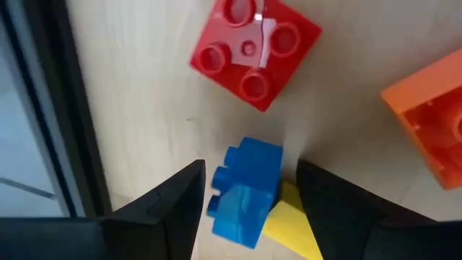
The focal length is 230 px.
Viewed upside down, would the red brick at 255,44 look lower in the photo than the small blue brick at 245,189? yes
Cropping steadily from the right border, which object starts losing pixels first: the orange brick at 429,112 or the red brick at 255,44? the orange brick
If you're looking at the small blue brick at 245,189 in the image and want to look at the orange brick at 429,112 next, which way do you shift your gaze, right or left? right
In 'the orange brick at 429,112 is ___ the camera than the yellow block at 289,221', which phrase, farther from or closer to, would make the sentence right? closer to
